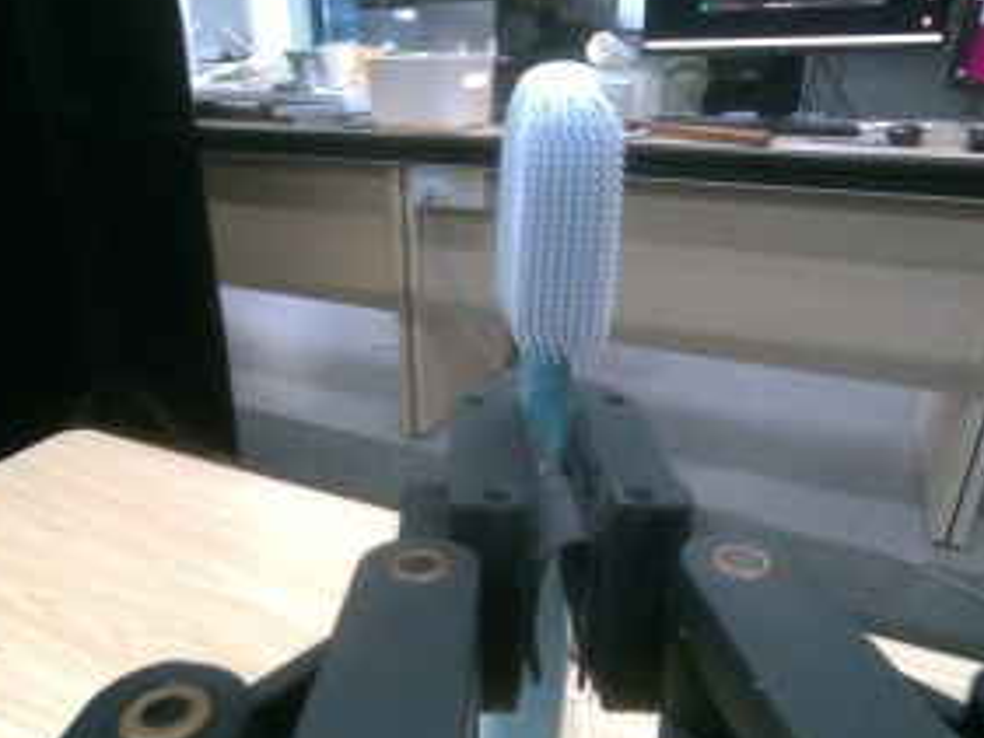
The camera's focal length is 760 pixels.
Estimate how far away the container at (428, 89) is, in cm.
153.9
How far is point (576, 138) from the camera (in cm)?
8.3
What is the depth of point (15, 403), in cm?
137.6
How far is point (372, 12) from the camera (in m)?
3.920
